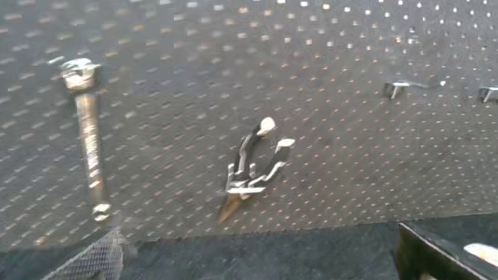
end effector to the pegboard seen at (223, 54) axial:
9 in
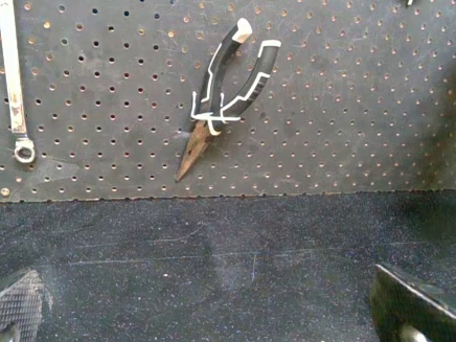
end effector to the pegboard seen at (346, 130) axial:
12 in
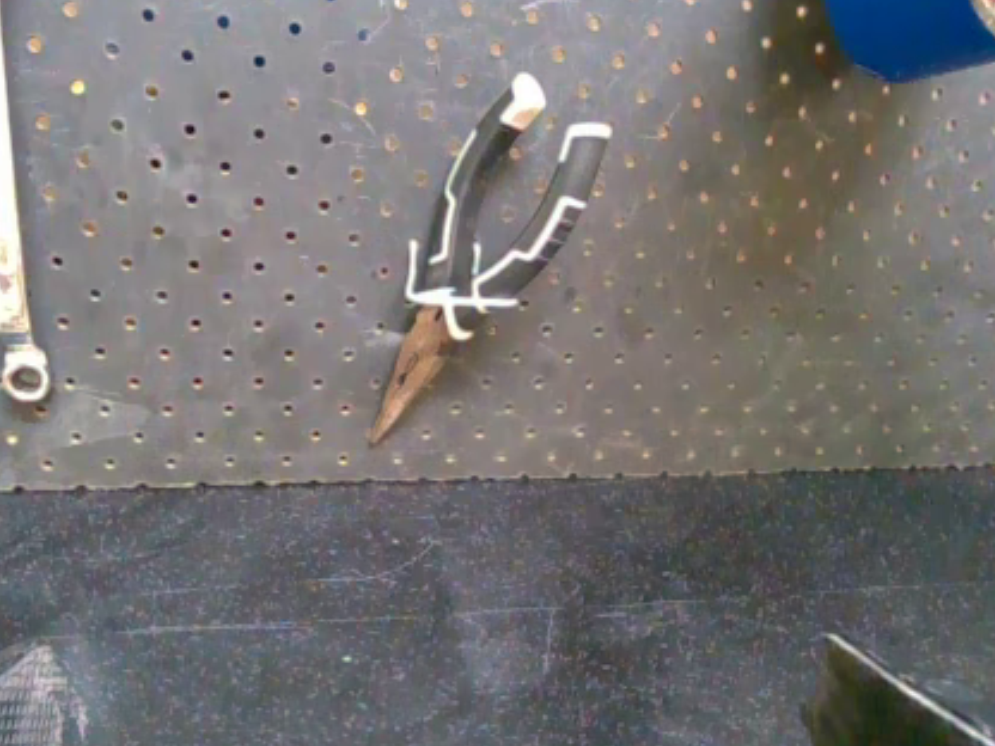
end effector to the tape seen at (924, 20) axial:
10 in
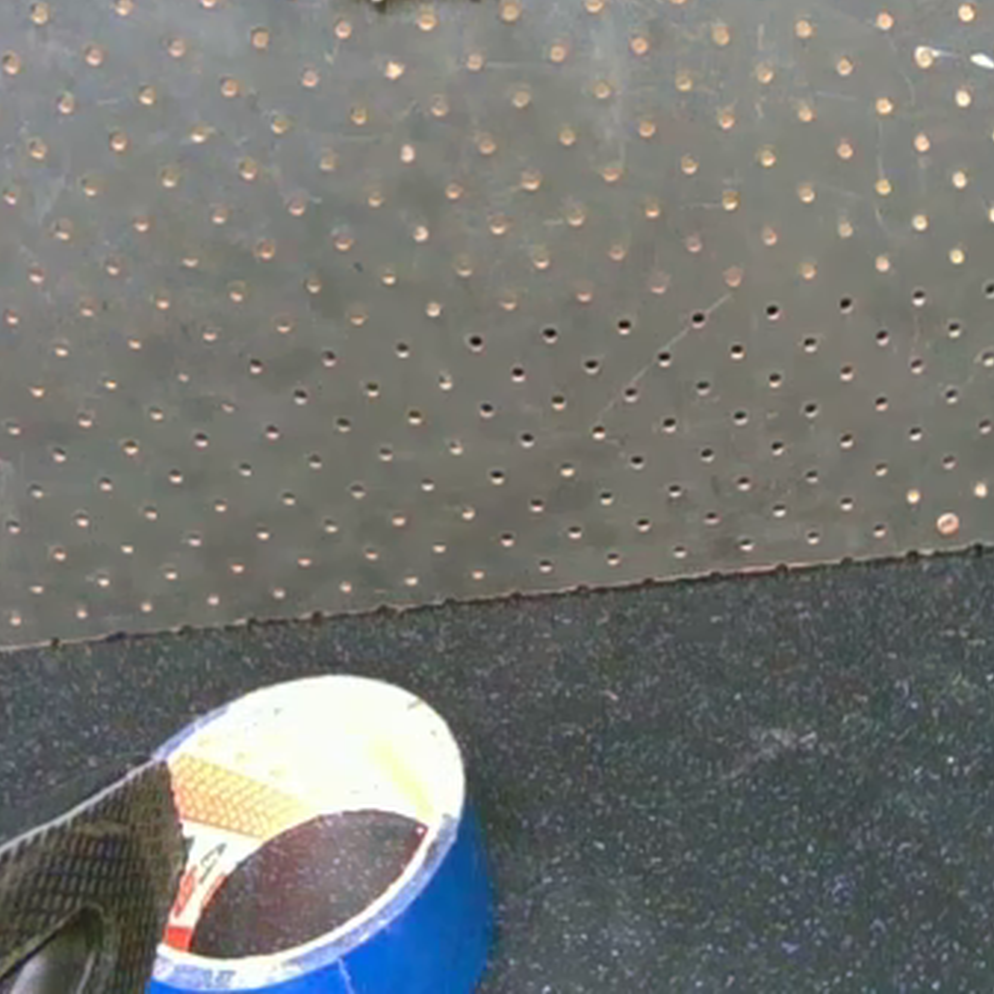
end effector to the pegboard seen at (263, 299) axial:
9 in
